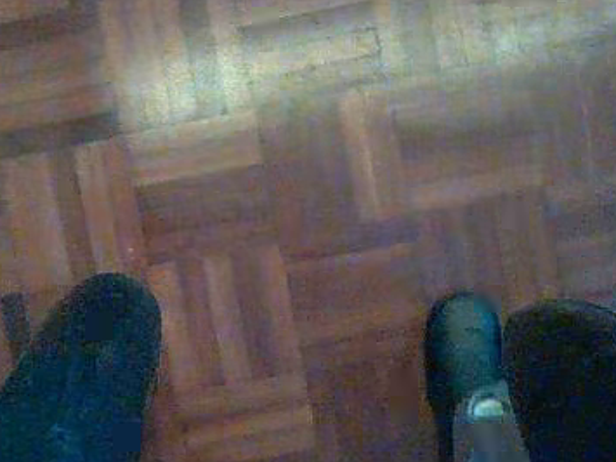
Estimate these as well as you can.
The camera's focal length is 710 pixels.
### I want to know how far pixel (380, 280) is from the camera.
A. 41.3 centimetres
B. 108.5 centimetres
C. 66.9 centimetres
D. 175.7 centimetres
C

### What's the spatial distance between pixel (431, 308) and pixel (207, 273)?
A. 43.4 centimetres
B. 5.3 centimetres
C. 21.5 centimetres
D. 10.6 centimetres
C

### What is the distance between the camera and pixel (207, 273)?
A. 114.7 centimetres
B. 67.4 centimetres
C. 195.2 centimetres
B

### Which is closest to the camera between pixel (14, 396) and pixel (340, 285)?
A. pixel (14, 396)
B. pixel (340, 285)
A

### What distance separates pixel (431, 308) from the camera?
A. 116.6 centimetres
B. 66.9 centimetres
B

